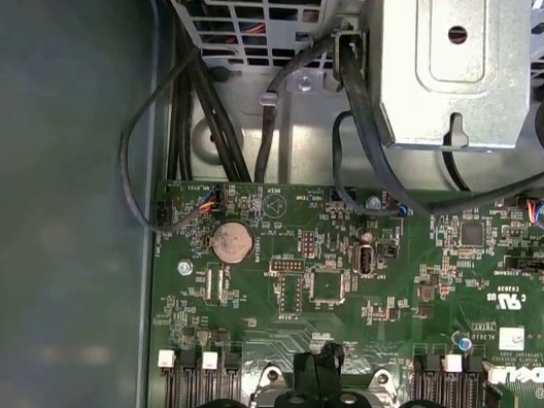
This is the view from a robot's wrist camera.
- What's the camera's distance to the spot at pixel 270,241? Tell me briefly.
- It's about 0.209 m away.
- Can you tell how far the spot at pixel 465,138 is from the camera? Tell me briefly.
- Roughly 0.127 m.
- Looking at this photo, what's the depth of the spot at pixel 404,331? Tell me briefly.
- Looks like 0.206 m.
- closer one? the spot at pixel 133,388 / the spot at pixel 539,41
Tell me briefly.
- The spot at pixel 539,41 is in front.
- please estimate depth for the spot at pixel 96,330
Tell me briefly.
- That's 0.154 m.
